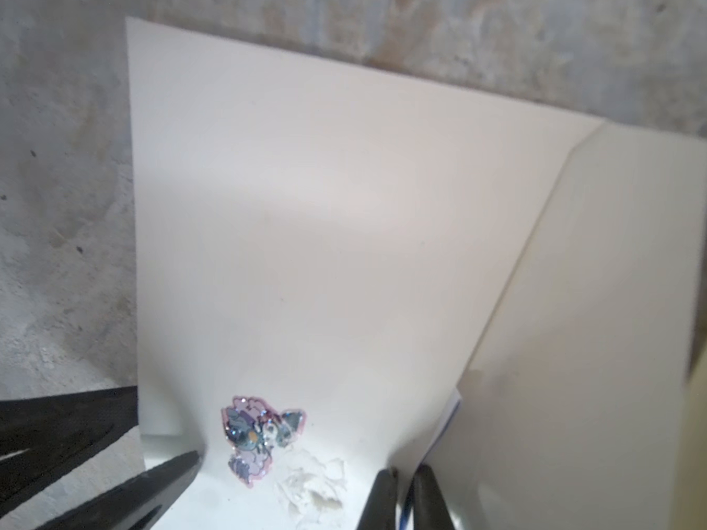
- depth to the letter at (453, 412): 86 millimetres
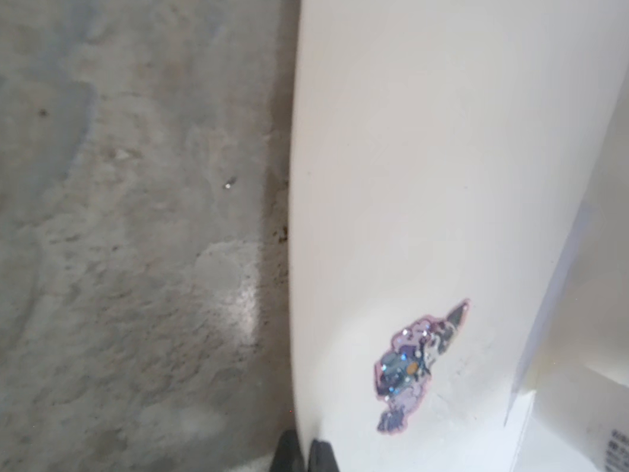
- depth to the white sheet at (422, 119): 86 millimetres
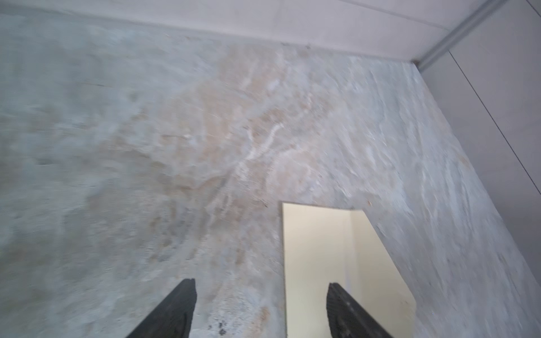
- depth to the cream-coloured sheet at (322, 248): 244 millimetres
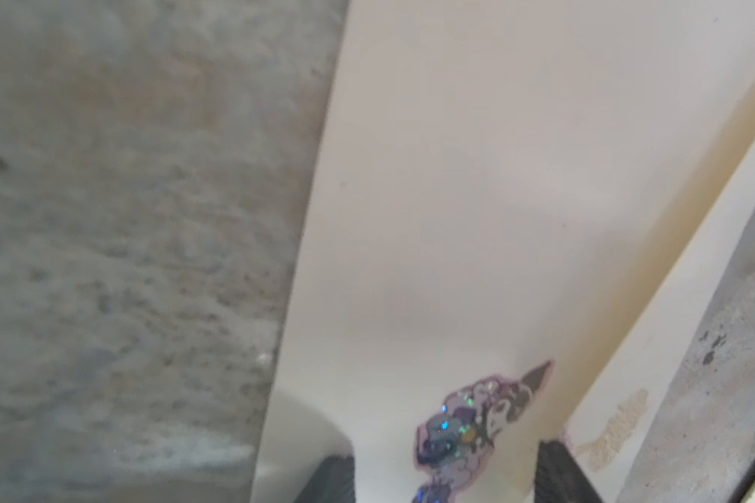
- depth to the envelope at (526, 86): 83 millimetres
